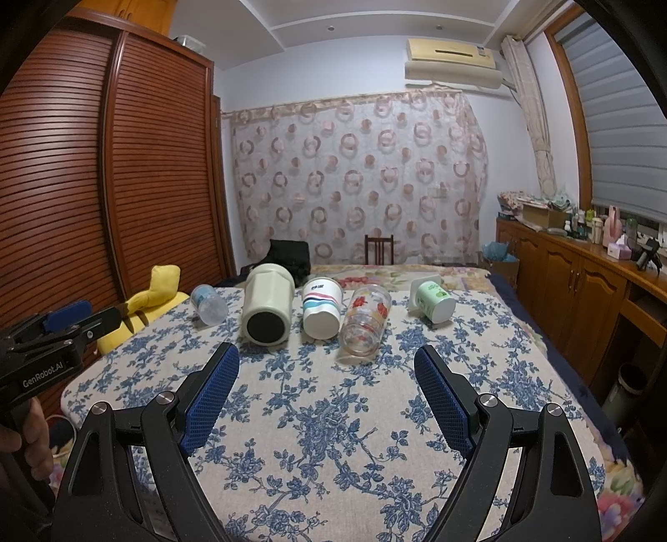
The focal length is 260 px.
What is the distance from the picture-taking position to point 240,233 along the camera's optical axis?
234.6 cm

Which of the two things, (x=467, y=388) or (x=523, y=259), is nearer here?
(x=467, y=388)

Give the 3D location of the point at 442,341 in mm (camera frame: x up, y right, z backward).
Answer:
(-91, 160, -323)

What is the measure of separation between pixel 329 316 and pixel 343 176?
6.223ft

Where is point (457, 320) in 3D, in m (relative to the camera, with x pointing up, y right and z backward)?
(-0.071, 0.211, -0.371)

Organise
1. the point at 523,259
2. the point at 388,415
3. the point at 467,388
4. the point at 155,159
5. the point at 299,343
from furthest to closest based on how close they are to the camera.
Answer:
the point at 523,259
the point at 155,159
the point at 299,343
the point at 388,415
the point at 467,388

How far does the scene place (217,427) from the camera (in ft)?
0.681

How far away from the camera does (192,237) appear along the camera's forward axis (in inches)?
45.18

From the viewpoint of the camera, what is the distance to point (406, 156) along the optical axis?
1858 millimetres

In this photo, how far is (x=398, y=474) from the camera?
153mm

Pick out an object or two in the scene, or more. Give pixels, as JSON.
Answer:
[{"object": "glass", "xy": [366, 319]}]

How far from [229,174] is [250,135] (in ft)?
1.371

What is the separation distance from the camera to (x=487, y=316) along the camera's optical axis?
1.207 ft

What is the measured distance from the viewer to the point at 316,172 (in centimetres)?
204.3

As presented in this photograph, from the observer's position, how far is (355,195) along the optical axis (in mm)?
2048

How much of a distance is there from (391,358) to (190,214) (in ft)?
3.887

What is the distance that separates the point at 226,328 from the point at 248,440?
23.8 centimetres

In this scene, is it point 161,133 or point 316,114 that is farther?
point 316,114
